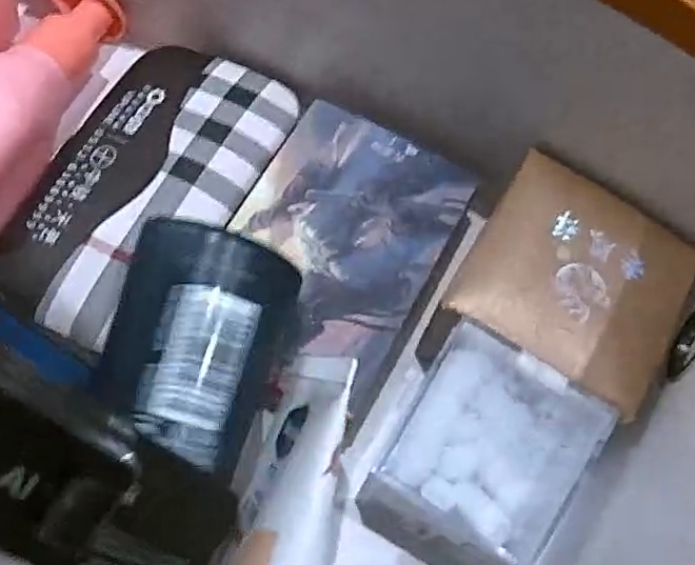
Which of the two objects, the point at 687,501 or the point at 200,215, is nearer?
the point at 687,501

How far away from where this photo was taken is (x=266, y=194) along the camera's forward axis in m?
0.216

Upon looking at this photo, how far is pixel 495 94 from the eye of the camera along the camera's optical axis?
0.656ft

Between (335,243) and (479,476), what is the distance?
75mm

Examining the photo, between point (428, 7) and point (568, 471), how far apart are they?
0.365ft

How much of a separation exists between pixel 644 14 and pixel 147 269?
11.6 centimetres

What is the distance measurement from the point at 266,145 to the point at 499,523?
122 mm

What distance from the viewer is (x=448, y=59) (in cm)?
19.9

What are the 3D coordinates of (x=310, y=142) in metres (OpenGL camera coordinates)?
(-0.010, 0.039, -0.223)

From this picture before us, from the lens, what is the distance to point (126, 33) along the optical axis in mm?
256

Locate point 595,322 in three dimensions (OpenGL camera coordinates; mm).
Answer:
(57, -8, -184)

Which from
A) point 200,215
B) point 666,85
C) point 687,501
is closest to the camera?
point 687,501

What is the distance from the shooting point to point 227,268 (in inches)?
6.28

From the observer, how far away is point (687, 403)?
163 millimetres

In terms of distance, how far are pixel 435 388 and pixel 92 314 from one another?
0.090m

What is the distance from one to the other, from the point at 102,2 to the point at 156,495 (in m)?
0.176

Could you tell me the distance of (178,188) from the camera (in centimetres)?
21.8

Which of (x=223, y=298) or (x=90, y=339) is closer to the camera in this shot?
(x=223, y=298)

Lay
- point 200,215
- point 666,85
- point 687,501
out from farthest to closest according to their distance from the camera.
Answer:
point 200,215
point 666,85
point 687,501

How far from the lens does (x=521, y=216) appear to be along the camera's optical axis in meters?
0.195

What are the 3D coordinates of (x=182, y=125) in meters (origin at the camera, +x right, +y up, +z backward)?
(-0.045, 0.045, -0.226)

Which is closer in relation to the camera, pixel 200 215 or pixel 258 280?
pixel 258 280

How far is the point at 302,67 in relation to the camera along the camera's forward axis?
0.757 feet
